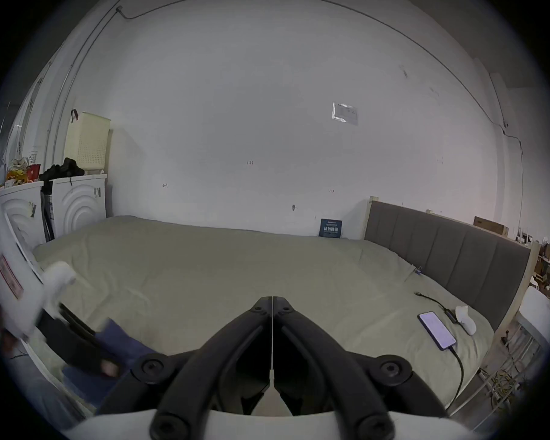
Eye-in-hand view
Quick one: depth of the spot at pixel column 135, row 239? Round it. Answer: 69 centimeters
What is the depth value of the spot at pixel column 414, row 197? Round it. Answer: 126 centimeters
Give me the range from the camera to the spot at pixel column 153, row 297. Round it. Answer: 36 centimeters
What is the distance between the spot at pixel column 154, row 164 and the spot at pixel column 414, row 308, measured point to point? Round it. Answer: 171 centimeters
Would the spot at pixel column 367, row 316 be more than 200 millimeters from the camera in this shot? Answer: Yes
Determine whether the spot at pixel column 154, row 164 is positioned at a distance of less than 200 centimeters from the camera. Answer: Yes
